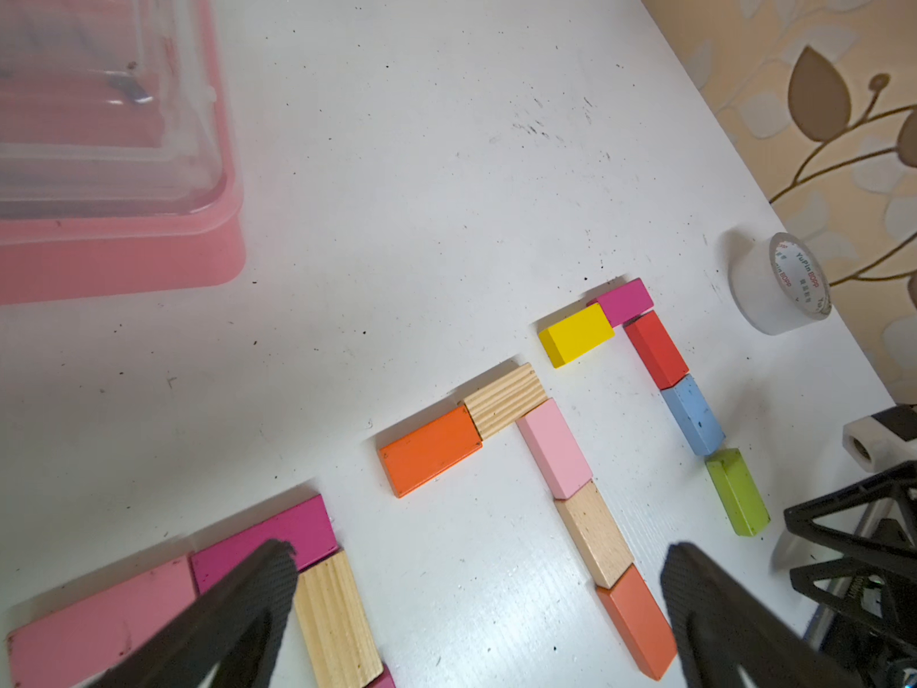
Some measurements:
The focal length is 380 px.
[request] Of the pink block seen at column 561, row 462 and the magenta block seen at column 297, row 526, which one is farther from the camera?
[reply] I'd go with the pink block.
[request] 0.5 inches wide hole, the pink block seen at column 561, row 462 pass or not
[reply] No.
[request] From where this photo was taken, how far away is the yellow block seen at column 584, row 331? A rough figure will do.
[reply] Depth: 12 inches.
